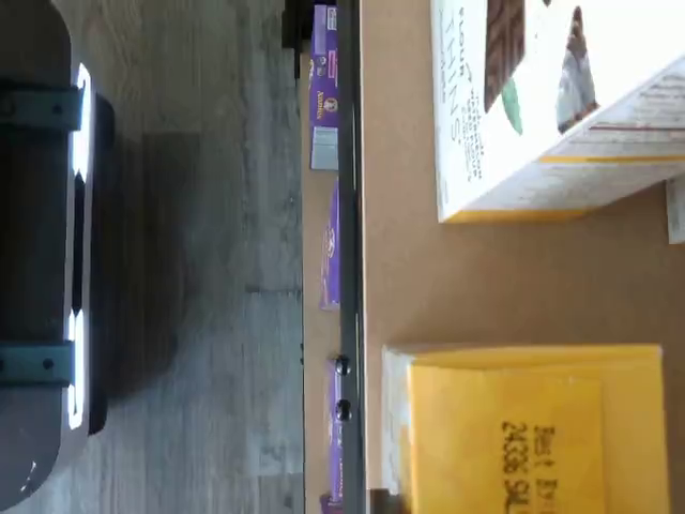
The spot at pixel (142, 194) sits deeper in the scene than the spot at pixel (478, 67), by 77.2 centimetres.
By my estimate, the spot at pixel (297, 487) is 94.1 centimetres from the camera.
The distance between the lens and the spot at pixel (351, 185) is 29.2 centimetres.
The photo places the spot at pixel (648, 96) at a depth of 11.8 centimetres.
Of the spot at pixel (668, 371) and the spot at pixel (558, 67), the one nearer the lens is the spot at pixel (558, 67).
